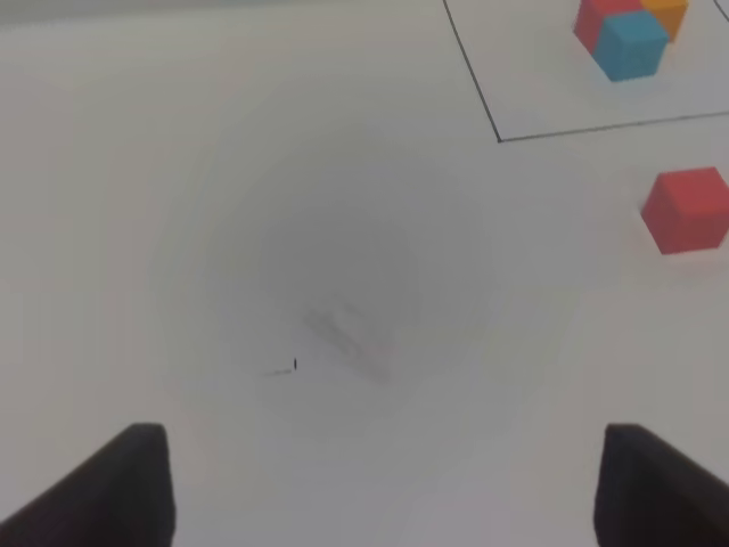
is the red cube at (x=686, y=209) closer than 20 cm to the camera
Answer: No
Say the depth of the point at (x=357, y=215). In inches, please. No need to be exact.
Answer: Around 19 in
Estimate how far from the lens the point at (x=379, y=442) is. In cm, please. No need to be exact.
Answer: Around 37 cm
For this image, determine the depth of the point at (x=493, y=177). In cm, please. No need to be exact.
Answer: Around 50 cm
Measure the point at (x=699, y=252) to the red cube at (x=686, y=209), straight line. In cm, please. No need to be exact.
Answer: Around 4 cm
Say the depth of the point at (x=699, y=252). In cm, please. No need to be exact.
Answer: Around 45 cm
